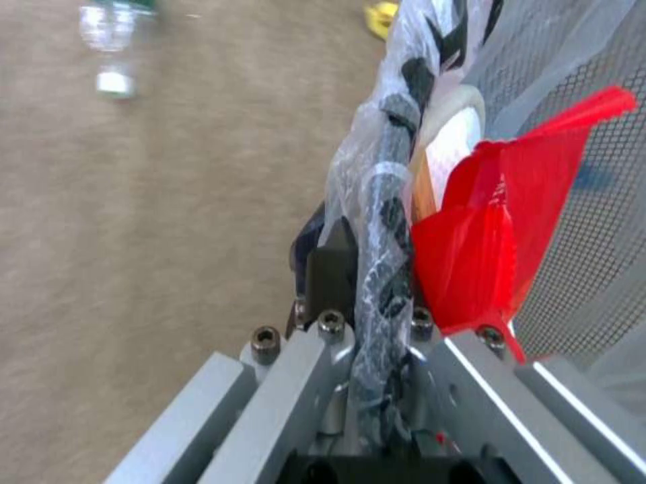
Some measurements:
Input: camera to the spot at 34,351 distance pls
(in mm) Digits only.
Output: 365
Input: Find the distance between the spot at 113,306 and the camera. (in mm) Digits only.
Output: 394
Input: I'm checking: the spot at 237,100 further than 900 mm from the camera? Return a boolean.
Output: False
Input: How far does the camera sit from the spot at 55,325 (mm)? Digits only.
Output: 376
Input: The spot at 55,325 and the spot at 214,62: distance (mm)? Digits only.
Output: 341
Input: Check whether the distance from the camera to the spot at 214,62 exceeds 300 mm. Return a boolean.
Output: True
